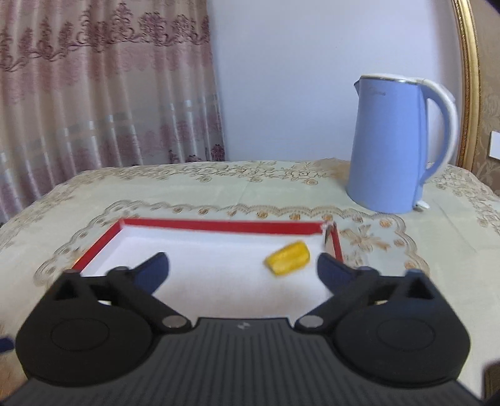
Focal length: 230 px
(1) Depth check: which is nearer the camera, the yellow pepper-like fruit at (292, 257) or the blue kettle at (389, 172)?
Solution: the yellow pepper-like fruit
(2) What's the physical length of the yellow pepper-like fruit at (292, 257)?
Solution: 49 millimetres
